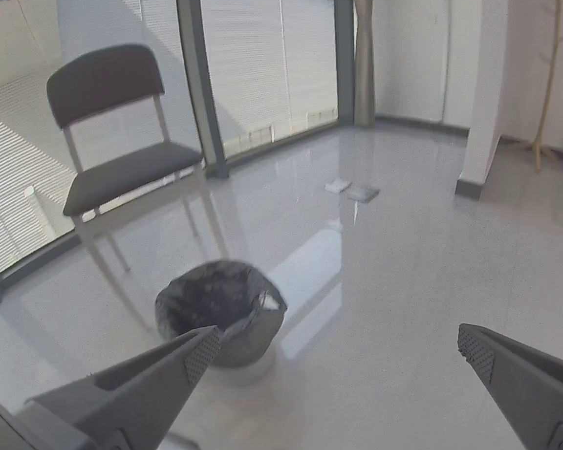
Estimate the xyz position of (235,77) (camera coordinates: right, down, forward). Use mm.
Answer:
(-351, -991, 1580)

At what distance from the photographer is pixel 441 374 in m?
0.48

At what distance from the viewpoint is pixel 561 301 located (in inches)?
18.92

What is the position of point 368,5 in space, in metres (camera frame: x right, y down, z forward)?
(0.672, -1.934, 1.651)

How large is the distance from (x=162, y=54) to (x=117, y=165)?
970 mm

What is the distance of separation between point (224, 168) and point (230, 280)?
1.13 meters

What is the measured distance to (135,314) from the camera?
80.9cm

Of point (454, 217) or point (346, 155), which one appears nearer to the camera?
point (454, 217)

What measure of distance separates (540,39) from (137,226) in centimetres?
300.4

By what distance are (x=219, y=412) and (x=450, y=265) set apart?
2.703 ft

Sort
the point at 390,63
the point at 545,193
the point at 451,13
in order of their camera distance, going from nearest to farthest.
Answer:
the point at 545,193 → the point at 451,13 → the point at 390,63

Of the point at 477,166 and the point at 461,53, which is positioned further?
the point at 461,53

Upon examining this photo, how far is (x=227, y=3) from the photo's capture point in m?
1.30

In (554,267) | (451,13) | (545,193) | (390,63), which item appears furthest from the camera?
(390,63)

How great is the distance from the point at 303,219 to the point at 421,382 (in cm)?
78.9

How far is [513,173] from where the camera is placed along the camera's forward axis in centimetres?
116.8

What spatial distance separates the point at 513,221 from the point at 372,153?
106.0cm

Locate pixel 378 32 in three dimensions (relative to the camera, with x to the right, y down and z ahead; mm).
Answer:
(863, -1871, 1911)

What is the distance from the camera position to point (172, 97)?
1383 mm

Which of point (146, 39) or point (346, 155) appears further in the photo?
point (346, 155)

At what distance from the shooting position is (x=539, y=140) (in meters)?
1.16

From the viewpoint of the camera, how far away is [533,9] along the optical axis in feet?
2.77

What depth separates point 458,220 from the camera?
3.032 ft
